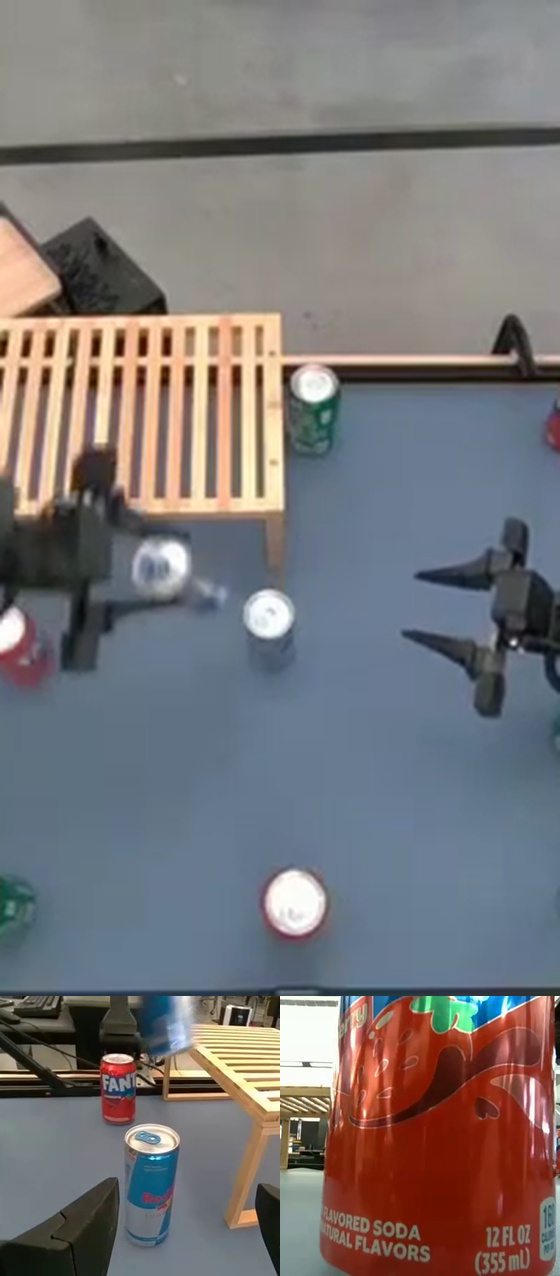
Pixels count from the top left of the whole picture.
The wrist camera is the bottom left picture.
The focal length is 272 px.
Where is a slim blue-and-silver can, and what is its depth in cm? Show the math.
Location: (150, 1184)
Edge pixels: (124, 1184), (173, 1185)
Span in the image = √((173 - 124)² + (1185 - 1184)²) = 49 px
Real span ≈ 4.9 cm
Distance = focal length × real span / span in the image = 272 × 4.9 / 49 = 27.2 cm
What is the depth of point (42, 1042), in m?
0.893
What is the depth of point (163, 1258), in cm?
30.1
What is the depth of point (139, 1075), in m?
0.685
